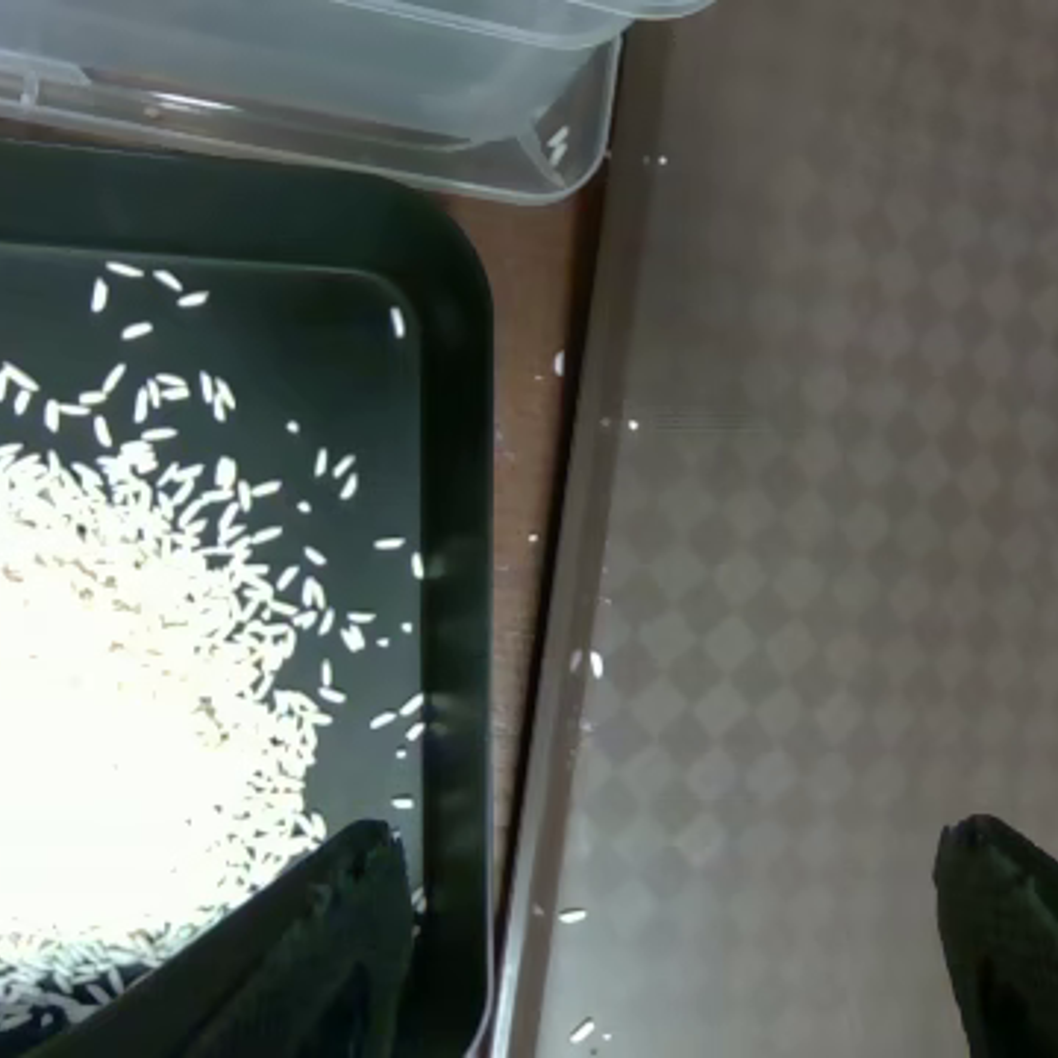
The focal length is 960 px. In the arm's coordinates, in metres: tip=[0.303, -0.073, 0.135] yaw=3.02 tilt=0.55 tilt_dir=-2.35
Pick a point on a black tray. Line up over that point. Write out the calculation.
Black tray: at (327, 248)
Going straight down, the gripper lands at: (457, 659)
Gap right in the image ~ -0.028 m
Gap up in the image ~ 0.092 m
Image right, in the arm's axes = (cos(yaw), sin(yaw)) = (cos(3.02), sin(3.02)) = (-0.993, 0.121)
Image up, in the arm's axes = (-sin(yaw), cos(yaw)) = (-0.121, -0.993)
Move = gap right * image right + gap up * image up = -0.028 * (-0.993, 0.121) + 0.092 * (-0.121, -0.993) = (0.017, -0.095) m
Target = tip + move = (0.303, -0.073) + (0.017, -0.095) = (0.320, -0.168) m
Distance to move = sqrt(0.017**2 + (-0.095)**2) = 0.097 m
Lined up already (within 0.02 m)? 0.097 >= 0.02, so no
